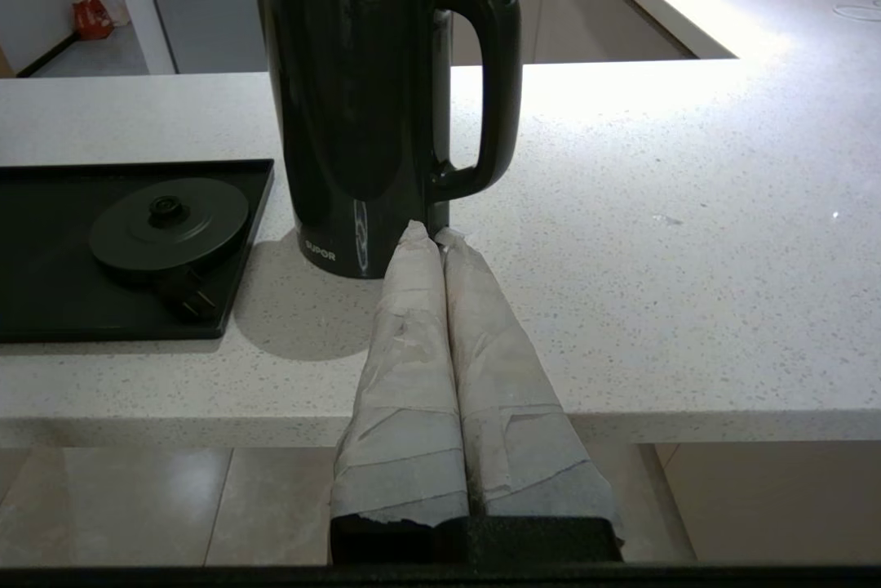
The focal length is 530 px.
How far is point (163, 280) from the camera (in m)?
0.411
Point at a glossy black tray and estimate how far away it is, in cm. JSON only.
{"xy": [19, 269], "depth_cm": 45.3}
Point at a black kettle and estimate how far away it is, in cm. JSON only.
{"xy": [369, 122], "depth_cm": 34.0}
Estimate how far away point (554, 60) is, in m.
1.797
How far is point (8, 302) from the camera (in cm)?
42.4
